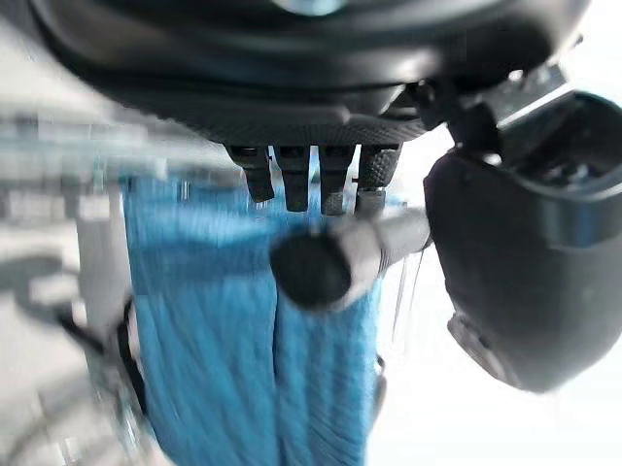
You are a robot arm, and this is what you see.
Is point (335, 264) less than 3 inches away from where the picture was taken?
No
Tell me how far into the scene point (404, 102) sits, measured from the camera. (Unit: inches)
2.5 inches
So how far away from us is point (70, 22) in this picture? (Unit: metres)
0.042 metres
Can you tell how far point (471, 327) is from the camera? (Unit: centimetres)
7.9 centimetres
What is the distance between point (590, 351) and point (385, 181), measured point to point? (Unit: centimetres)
9.9 centimetres
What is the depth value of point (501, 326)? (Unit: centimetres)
7.1 centimetres
